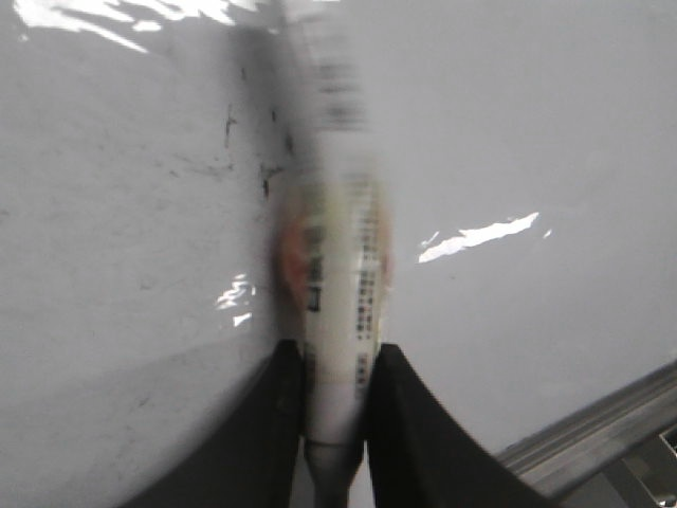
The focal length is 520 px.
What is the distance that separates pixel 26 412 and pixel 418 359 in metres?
0.096

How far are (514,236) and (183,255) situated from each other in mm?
103

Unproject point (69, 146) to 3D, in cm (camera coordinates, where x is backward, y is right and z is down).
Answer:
(-11.2, -5.8, -1.8)

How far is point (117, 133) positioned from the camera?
11.7cm

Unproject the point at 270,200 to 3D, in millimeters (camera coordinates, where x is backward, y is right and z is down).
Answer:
(-131, -17, -8)

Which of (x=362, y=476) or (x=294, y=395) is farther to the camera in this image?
(x=362, y=476)

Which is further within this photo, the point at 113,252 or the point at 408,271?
the point at 408,271

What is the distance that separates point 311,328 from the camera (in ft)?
0.334

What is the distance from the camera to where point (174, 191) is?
121 millimetres

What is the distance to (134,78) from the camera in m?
0.119

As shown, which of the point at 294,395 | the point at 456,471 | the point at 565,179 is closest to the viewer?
the point at 456,471

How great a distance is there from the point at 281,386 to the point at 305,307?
0.061 feet

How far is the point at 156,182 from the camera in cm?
12.0

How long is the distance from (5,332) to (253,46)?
0.085m

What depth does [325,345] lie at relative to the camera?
0.100 m

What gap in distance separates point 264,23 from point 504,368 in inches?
4.79

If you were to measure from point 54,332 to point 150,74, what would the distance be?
0.060 metres

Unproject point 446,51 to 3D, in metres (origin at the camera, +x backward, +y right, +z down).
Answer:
(-0.158, 0.033, -0.055)

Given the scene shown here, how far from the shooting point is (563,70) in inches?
7.09

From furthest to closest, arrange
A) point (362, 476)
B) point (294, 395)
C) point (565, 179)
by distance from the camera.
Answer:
point (565, 179) > point (362, 476) > point (294, 395)

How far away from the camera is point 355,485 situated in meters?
0.136

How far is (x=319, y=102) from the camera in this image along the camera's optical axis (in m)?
0.139
